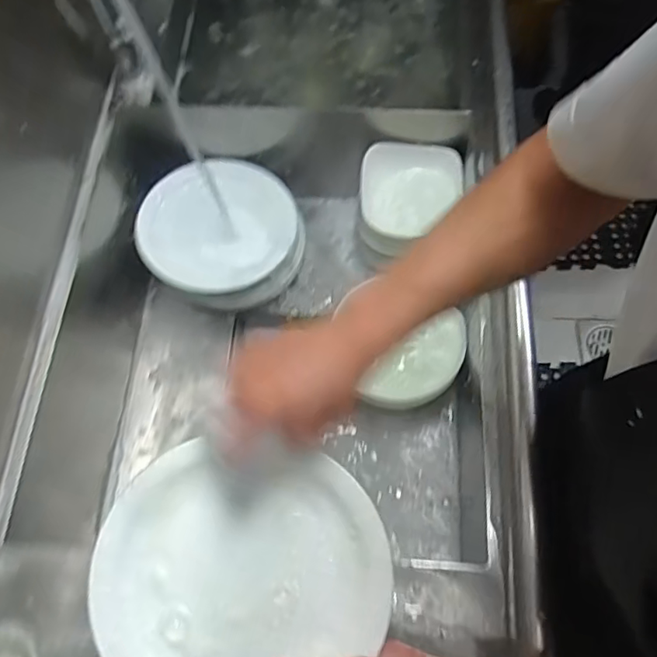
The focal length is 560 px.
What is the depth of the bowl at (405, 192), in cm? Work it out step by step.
Opposite edges: (393, 141), (393, 256)
Real span ≈ 17.2 cm
Span in the image = 256 - 141 = 115 px
Depth = focal length × real span / span in the image = 560 × 17.2 / 115 = 83.8 cm
